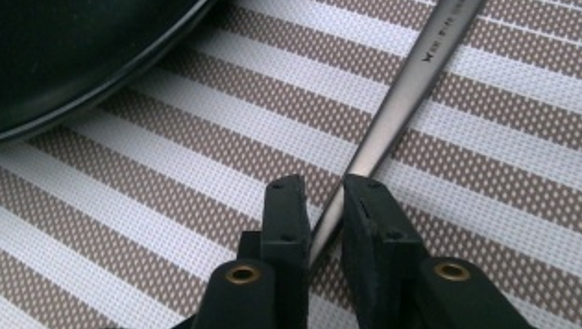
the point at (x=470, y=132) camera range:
119 millimeters
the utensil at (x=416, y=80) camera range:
123 millimeters
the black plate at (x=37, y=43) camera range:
147 millimeters
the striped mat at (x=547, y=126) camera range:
116 millimeters
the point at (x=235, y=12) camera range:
149 millimeters
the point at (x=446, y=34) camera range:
127 millimeters
